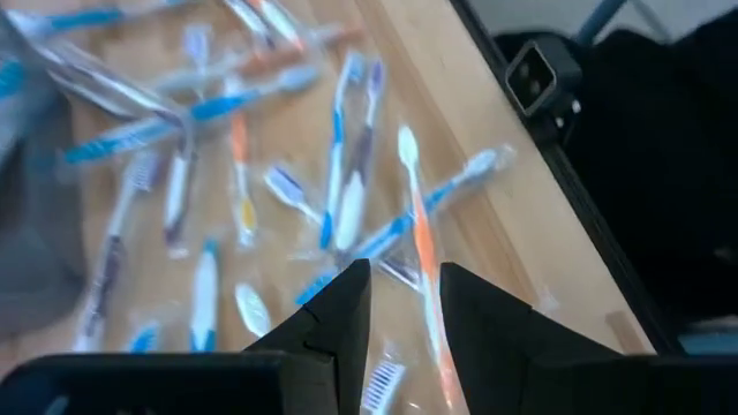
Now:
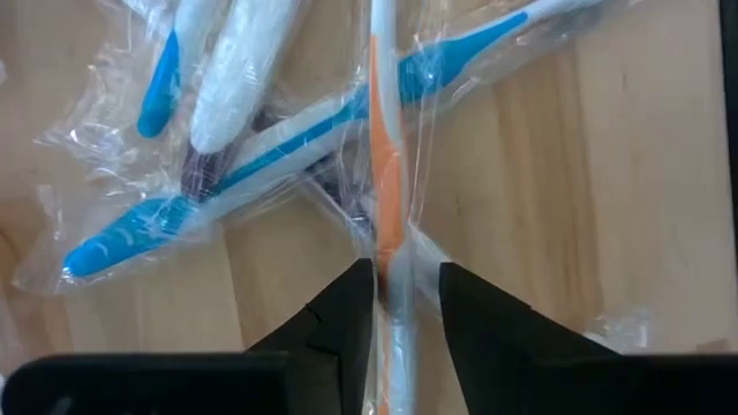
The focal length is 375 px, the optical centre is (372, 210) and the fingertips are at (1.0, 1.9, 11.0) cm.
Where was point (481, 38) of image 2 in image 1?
[437, 194]
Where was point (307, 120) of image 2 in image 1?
[381, 234]
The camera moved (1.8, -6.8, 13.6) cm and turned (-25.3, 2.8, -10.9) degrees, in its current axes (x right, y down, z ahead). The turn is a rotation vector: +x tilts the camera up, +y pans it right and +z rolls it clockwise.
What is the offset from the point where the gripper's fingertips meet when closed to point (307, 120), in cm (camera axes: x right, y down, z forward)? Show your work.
Match in image 1: (381, 234)
Lens distortion: small
With the camera's turn undone = (381, 234) rotated by (25.3, -2.8, 10.9) degrees = (374, 62)
Disparity in x = 374 - 307 = 67 px
Pixels from centre = 374 - 372 = 2 px
Depth = (focal length * move right - pixels from centre * move ahead) / disparity = (375 * 1.8 - 2 * 13.6) / 67 = (675 - 27.2) / 67 = 647.8 / 67 = 9.7 cm
Right of the camera = (x - centre x) * depth / focal length = (307 - 372) * 9.7 / 375 = -1.7 cm
Down from the camera = (y - centre y) * depth / focal length = (120 - 210) * 9.7 / 375 = -2.3 cm
From the fingertips = (right, down, depth) - fingertips = (-1.7, -2.3, 9.7) - (1.0, 1.9, 11.0) = (-2.7, -4.2, -1.3) cm
Would closing now pinch that exact spot? no
